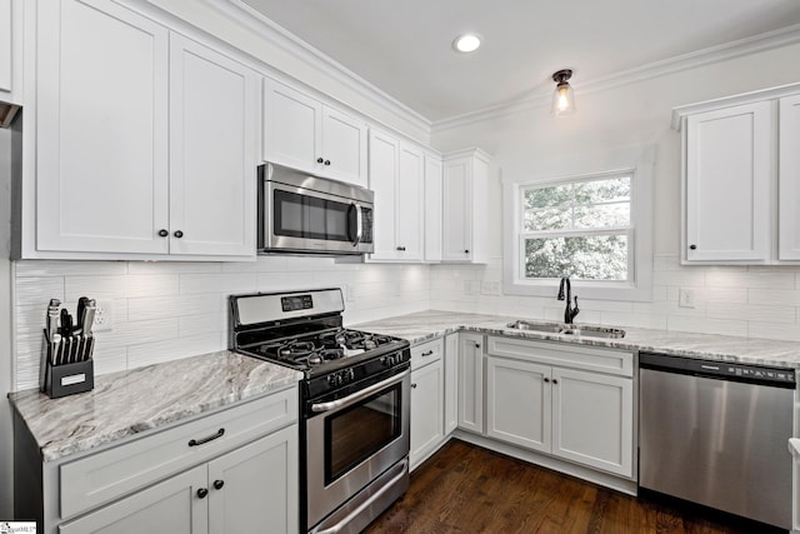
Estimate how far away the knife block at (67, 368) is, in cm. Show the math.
Endpoints: (45, 329), (92, 389)
Physical size ≈ 27.2 cm
Size in pixels = √((92 − 45)² + (389 − 329)²) = 76 px
Focal length ≈ 380 px
Distance from the camera = focal length × physical size / size in pixels = 380 × 27.2 / 76 = 136.0 cm
